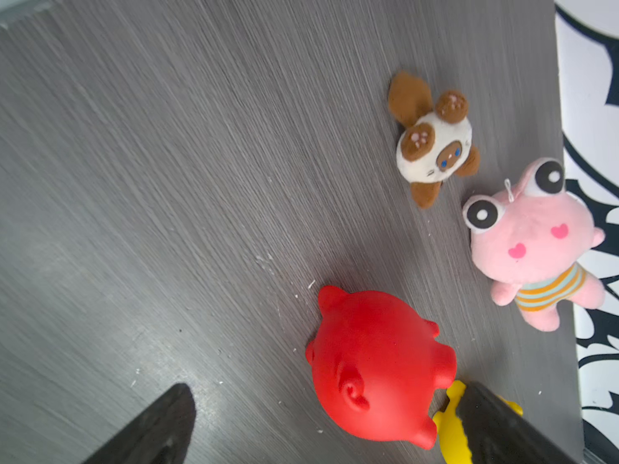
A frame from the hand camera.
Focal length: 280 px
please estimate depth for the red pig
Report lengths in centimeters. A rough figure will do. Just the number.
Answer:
19
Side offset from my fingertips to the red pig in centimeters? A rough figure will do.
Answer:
right 4
